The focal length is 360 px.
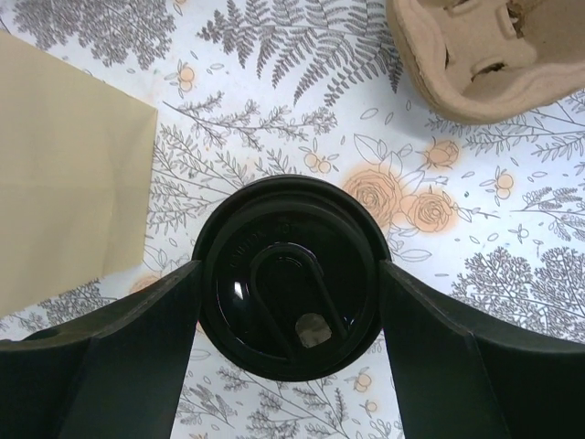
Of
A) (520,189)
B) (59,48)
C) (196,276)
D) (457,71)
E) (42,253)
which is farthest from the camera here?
(59,48)

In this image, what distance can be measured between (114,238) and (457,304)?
196 mm

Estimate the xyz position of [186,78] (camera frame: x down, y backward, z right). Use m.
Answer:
(-0.101, -0.249, -0.074)

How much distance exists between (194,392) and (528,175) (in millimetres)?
280

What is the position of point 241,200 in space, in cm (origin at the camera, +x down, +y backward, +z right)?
(-1.0, -15.4, -2.2)

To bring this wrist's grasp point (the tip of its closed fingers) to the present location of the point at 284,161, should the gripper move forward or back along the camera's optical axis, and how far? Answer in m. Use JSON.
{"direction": "forward", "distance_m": 0.098}

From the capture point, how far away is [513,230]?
0.781ft

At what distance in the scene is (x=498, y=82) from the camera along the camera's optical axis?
0.627 feet

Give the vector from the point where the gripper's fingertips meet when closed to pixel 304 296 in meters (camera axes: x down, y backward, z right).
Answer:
(0.011, -0.001, 0.006)

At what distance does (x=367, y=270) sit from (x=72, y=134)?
5.95 inches

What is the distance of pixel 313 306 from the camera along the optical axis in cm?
15.0

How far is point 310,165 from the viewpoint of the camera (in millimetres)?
246

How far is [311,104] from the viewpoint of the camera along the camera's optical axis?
0.798ft

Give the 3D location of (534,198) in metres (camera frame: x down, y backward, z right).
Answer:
(-0.017, -0.235, 0.160)

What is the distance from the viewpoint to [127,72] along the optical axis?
0.253 meters

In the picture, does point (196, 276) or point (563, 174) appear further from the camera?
point (563, 174)

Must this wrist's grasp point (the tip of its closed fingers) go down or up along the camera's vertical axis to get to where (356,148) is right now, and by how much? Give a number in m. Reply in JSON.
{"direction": "up", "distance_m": 0.070}

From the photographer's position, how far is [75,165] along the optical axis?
175 millimetres

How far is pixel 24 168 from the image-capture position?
14.6 cm

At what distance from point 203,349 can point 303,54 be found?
22.0 centimetres

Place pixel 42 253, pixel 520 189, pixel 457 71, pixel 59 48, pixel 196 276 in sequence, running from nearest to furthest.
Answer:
pixel 196 276 < pixel 42 253 < pixel 457 71 < pixel 520 189 < pixel 59 48

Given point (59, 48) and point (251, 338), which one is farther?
point (59, 48)

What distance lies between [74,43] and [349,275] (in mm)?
257

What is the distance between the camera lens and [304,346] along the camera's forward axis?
0.150 m

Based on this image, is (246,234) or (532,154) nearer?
(246,234)

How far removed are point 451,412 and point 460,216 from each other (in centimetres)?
18.4

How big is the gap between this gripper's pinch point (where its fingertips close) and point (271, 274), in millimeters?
8
